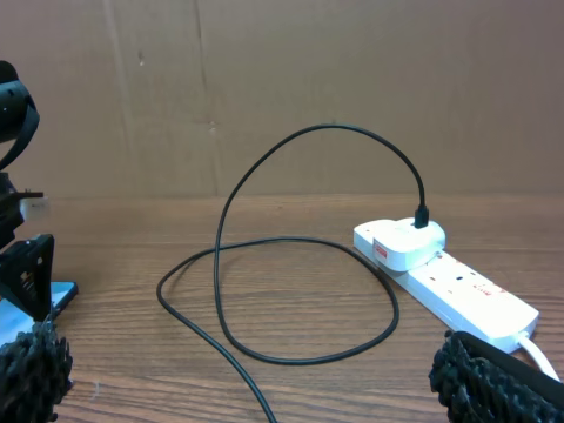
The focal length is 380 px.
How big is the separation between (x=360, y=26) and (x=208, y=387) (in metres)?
0.489

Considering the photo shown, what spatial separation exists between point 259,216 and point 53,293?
11.32 inches

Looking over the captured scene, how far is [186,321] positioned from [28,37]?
537 millimetres

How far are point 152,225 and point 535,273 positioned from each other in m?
0.492

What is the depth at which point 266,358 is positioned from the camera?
326 mm

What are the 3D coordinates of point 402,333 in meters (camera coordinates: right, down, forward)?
(0.108, 0.109, 0.349)

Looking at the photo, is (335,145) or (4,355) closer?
(4,355)

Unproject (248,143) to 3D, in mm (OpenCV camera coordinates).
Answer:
(-55, -109, 614)

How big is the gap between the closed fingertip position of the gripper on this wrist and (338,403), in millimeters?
227

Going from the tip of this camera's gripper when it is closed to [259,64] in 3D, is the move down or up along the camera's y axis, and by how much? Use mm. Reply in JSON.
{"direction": "up", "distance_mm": 254}

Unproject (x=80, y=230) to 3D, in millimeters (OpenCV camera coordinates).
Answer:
(-306, 29, 560)

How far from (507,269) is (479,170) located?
8.70 inches

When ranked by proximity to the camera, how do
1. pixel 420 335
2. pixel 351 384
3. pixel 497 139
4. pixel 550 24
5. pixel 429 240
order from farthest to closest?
1. pixel 497 139
2. pixel 550 24
3. pixel 429 240
4. pixel 420 335
5. pixel 351 384

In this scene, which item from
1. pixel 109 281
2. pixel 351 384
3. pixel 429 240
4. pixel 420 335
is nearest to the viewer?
pixel 351 384

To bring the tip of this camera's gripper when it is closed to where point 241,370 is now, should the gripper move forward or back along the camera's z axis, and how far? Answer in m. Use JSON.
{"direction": "forward", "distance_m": 0.207}

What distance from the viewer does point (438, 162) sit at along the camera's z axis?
599 mm

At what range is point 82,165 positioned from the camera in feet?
2.149

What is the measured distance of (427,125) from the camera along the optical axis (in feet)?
1.896

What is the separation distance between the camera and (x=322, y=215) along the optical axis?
1.851ft

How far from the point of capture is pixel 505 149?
58.2 cm

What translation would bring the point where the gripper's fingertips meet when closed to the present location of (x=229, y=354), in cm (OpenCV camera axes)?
(-3.9, 8.5, 22.3)

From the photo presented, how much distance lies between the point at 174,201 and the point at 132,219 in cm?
8.1

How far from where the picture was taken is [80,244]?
20.56 inches

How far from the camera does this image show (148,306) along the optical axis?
1.302 feet

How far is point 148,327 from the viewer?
0.367 metres

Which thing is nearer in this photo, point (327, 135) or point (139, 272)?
point (139, 272)

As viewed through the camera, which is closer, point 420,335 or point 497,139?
point 420,335
